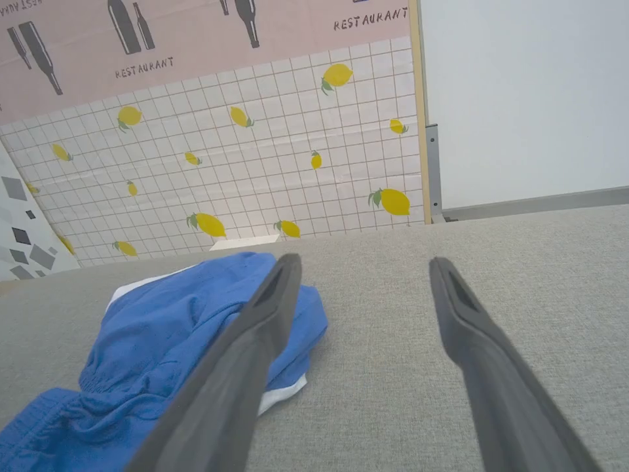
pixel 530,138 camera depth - 0.927 metres.
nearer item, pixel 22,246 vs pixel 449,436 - Pixel 449,436.
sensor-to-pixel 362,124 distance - 0.844 metres.
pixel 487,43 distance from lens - 0.838 metres.
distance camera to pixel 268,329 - 0.083 metres.
